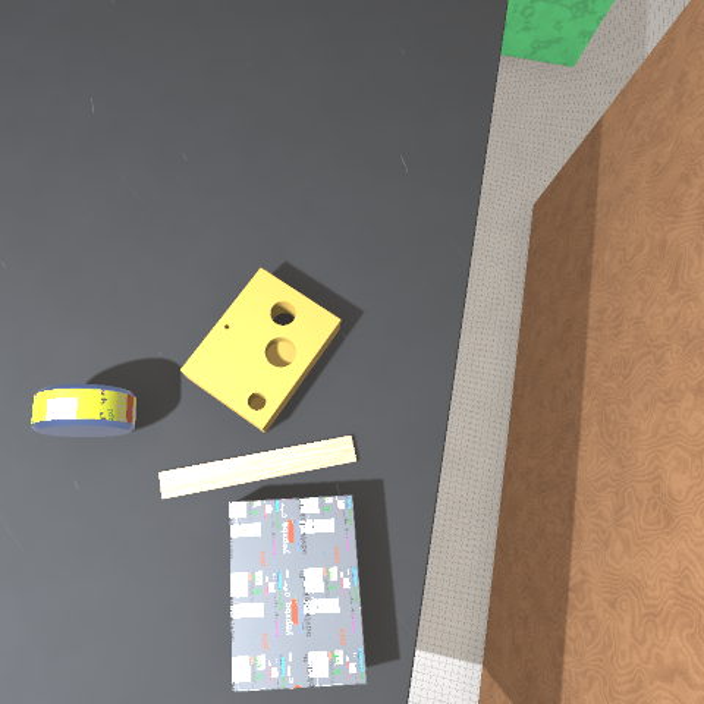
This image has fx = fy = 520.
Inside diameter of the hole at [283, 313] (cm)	2.5
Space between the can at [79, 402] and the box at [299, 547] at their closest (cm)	11.0
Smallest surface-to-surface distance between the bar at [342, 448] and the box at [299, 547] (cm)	1.5
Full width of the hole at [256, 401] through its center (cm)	1.7
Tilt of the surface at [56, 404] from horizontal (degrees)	10
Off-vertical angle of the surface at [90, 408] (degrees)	63
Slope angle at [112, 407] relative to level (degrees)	52
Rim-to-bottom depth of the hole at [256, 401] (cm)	2.4
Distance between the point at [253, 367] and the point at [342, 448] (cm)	11.5
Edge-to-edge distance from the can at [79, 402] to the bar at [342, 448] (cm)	4.7
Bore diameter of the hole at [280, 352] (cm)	3.0
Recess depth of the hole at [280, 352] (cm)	1.5
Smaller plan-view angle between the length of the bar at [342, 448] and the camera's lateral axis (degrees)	12
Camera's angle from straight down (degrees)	17
